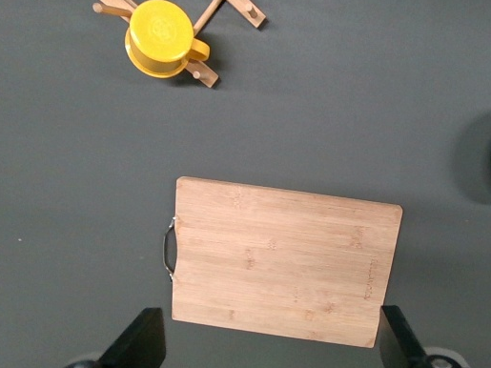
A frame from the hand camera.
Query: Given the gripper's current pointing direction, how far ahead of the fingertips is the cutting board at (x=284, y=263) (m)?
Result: Around 0.393 metres to go.
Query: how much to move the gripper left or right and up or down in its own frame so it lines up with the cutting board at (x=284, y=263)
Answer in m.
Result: You'd move 0.009 metres to the left and 0.083 metres down.
